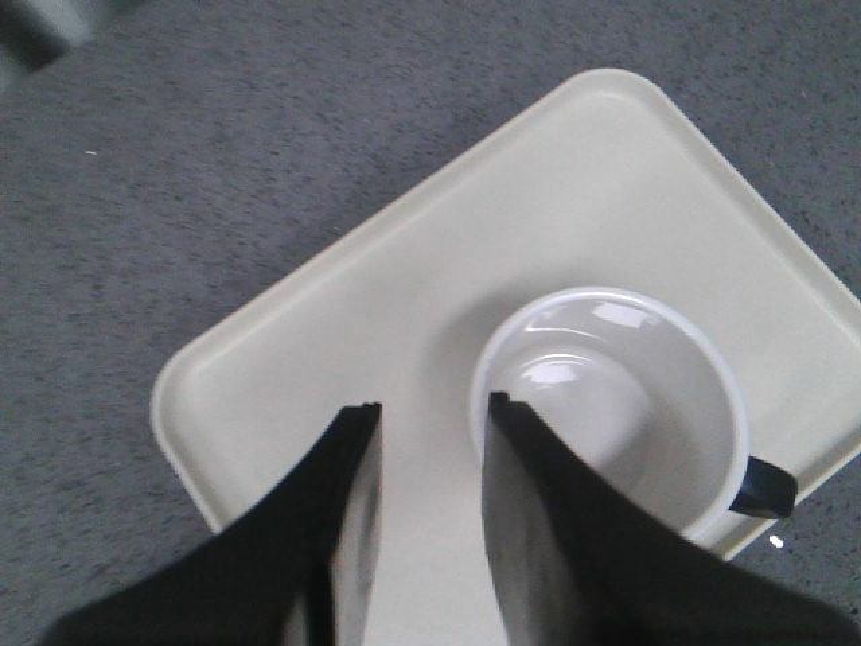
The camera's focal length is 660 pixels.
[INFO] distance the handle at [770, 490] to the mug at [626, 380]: 0.08 m
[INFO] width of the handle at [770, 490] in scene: 0.02 m
